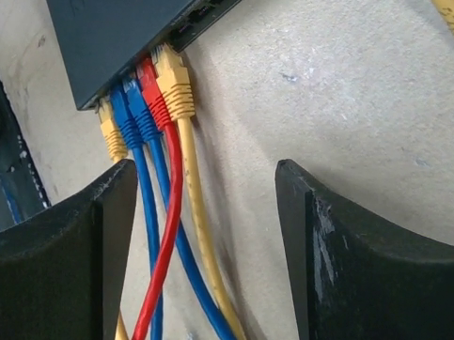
Q: Sanity check: how long is the yellow plug at (174, 83) really? Use a full sentence.
A: Based on the photo, the length of the yellow plug at (174, 83) is estimated at 34 mm.
Q: How wide should I open the fingers to get around the yellow plug at (174, 83)? Use a full sentence.
A: The true width of the yellow plug at (174, 83) is 14 mm.
